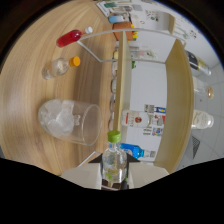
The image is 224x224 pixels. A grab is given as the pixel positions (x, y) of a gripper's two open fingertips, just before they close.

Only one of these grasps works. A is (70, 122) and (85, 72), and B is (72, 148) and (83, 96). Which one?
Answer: B

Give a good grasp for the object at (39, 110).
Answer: [[72, 148], [82, 96]]

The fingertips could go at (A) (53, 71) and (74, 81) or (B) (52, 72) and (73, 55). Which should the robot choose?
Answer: B

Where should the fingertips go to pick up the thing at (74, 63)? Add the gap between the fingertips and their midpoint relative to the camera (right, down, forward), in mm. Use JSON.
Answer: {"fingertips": [[63, 54], [67, 74]], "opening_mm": 41, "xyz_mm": [-86, -89, 125]}

